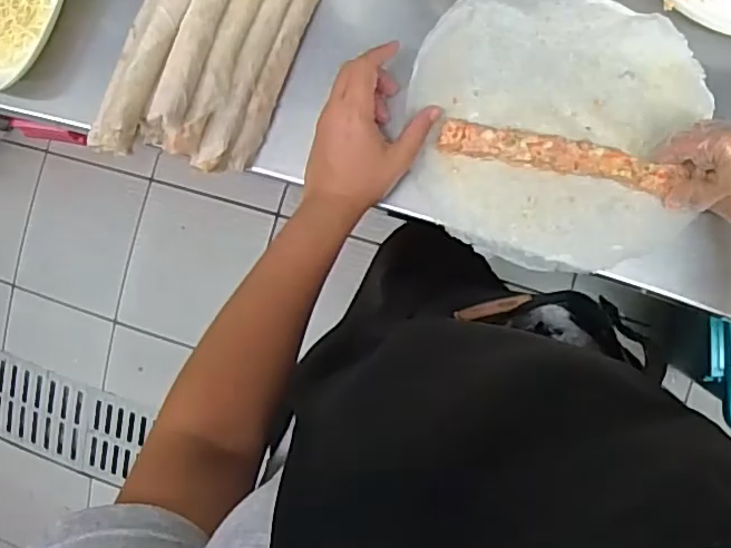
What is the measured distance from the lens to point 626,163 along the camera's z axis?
0.518 meters

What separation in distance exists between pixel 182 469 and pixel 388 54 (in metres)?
0.335

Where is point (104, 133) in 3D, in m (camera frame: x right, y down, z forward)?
(-0.217, -0.114, 0.522)

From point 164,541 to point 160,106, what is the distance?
1.089 feet

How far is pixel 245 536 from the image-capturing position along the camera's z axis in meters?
0.213

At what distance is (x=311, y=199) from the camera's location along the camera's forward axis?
514 millimetres

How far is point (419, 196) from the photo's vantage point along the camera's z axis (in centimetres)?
55.5

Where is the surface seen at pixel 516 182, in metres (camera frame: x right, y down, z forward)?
(0.119, -0.075, 0.542)

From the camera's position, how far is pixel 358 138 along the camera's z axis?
0.499m

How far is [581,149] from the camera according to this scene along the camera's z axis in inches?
20.66

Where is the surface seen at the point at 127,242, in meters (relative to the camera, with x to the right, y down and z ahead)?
(-0.513, -0.075, 1.402)

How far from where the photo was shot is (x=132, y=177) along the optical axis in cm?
140.4

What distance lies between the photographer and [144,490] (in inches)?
13.55

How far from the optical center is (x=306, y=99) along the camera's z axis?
1.876ft
